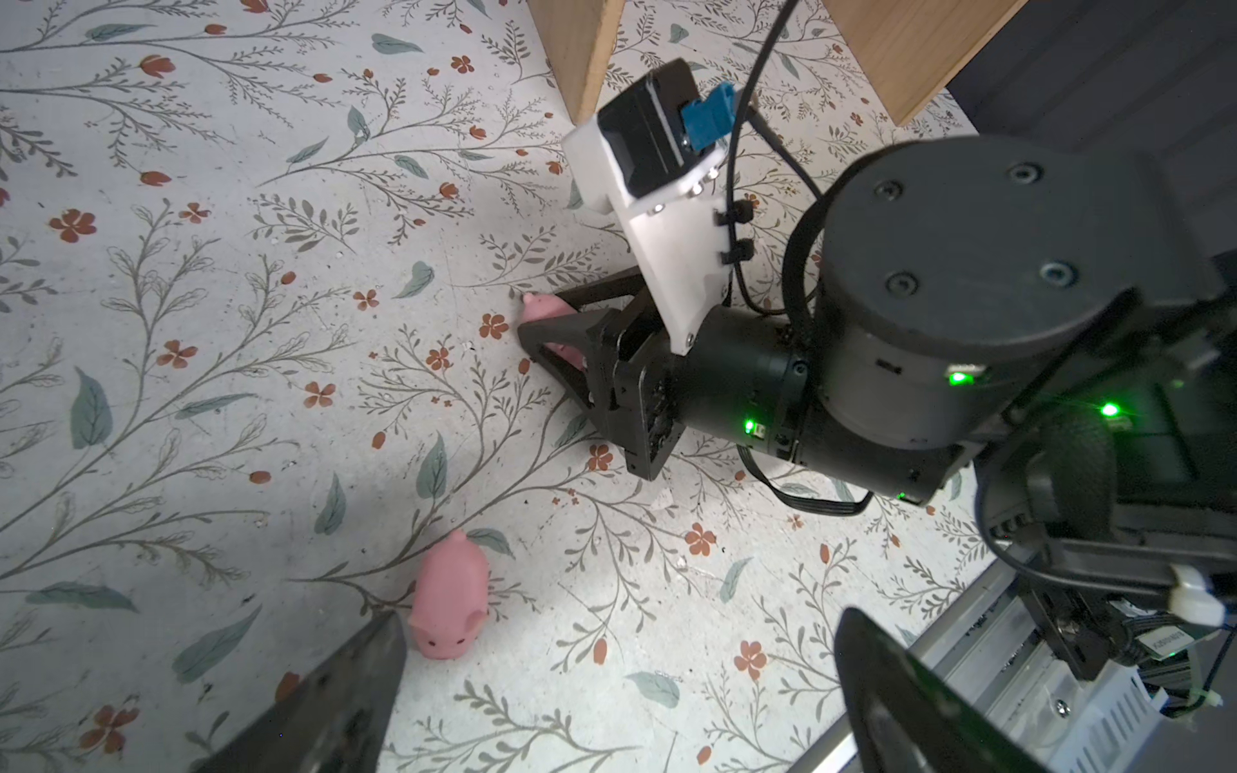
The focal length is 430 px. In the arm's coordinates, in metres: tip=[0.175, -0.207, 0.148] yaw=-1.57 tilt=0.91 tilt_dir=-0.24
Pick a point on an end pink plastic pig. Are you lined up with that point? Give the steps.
End pink plastic pig: at (543, 307)
Where the gripper would land if it went straight down: (533, 611)
Error right in the picture ≈ -0.008 m (measured parallel to the ground, though from here the point appears right of the landing spot)
Error up in the picture ≈ 0.147 m
Picture right, in the arm's axes = (cos(yaw), sin(yaw)) = (cos(-1.57), sin(-1.57)) = (0.001, -1.000)
Picture up, in the arm's axes = (-sin(yaw), cos(yaw)) = (1.000, 0.001)
Move = error right × picture right + error up × picture up = -0.008 × (0.001, -1.000) + 0.147 × (1.000, 0.001) = (0.147, 0.008) m
Goal = tip + move = (0.175, -0.207) + (0.147, 0.008) = (0.322, -0.199) m
Length of the move = √(0.147² + 0.008²) = 0.147 m
Lined up (within 0.02 m)? 0.147 ≥ 0.02, so no
